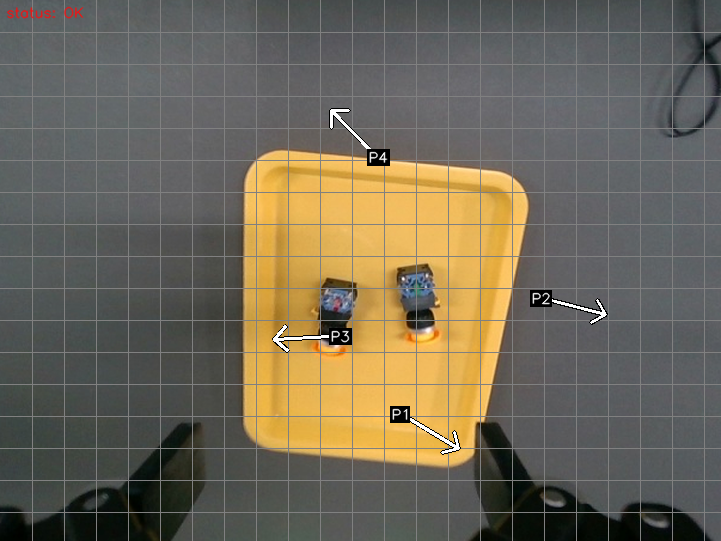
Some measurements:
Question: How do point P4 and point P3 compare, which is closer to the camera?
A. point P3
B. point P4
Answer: B

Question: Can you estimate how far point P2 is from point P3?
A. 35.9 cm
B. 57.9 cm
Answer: A

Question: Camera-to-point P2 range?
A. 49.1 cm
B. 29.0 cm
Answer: A

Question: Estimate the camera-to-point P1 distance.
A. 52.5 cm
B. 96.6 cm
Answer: A

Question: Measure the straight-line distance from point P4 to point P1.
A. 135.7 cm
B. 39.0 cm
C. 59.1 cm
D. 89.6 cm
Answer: B

